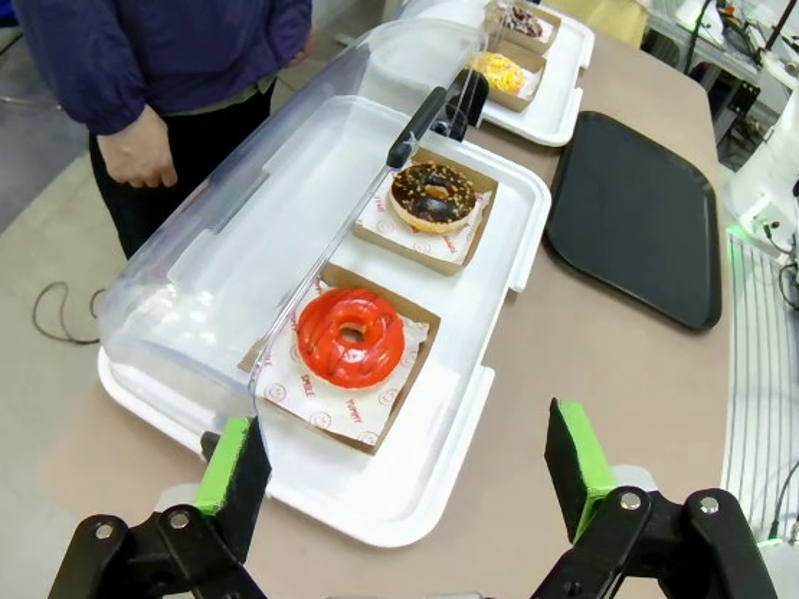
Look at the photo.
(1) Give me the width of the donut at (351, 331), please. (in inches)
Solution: 3.5 in.
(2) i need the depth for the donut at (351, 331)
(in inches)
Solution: 17.4 in.
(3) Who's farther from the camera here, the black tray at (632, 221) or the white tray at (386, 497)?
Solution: The black tray.
